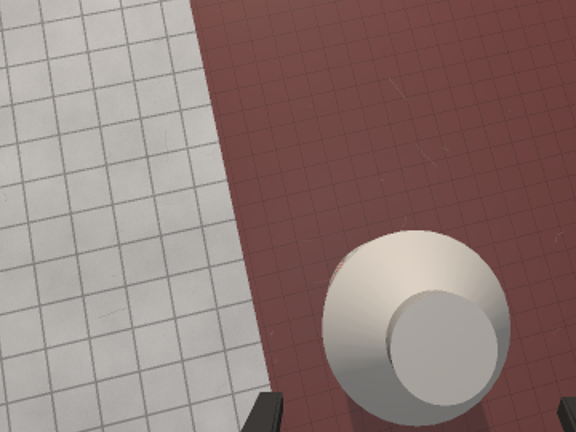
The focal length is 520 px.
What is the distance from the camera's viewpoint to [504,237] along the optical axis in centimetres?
29.3

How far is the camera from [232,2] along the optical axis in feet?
1.049

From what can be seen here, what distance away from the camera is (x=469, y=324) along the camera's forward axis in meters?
0.141

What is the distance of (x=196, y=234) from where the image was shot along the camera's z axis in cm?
31.2

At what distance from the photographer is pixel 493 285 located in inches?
7.15

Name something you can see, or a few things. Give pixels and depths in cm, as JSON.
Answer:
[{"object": "bottle", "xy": [423, 333], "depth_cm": 14.2}]

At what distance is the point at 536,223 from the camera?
0.292 m

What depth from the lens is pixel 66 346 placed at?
31.3 cm

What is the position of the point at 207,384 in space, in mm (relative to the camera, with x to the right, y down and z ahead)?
(-43, 93, 304)

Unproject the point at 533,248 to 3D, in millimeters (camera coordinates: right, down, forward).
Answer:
(146, 20, 291)

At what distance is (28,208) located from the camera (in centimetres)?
32.2
